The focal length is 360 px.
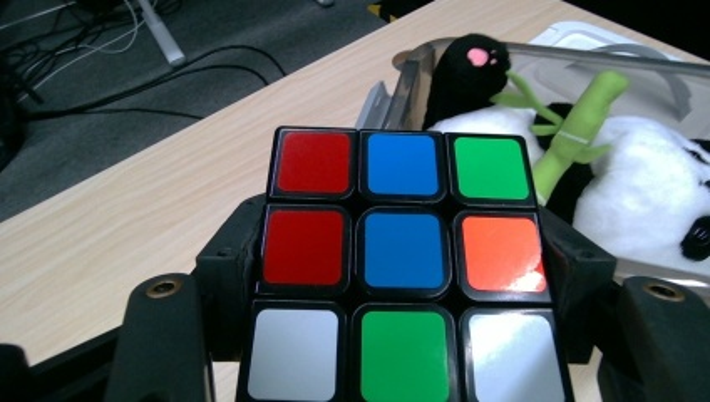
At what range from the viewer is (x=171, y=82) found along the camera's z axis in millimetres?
1487

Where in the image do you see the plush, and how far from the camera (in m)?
[643, 180], 0.200 m

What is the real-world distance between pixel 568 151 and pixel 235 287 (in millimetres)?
200

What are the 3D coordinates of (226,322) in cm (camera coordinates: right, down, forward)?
(-2.6, 2.4, 7.3)

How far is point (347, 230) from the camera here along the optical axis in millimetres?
80

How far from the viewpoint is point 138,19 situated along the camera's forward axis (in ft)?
5.753

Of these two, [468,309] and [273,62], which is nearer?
[468,309]

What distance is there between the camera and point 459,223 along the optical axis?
81 mm

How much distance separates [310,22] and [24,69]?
1.275 metres

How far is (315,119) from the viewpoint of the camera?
0.410 m

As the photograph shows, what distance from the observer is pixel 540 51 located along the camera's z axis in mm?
250

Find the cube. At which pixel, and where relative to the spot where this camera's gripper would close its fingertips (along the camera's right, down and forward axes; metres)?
(402, 258), offset (0.001, 0.005, -0.036)

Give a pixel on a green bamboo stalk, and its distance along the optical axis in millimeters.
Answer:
[578,126], 199 millimeters

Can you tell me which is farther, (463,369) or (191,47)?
(191,47)

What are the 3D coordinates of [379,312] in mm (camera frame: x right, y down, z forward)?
(5, 22, 72)

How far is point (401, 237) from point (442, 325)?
0.065 ft

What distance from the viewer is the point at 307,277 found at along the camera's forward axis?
76 mm

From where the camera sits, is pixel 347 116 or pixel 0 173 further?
pixel 0 173

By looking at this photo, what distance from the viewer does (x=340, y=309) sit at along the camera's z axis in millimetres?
73

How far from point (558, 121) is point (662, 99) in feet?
0.320
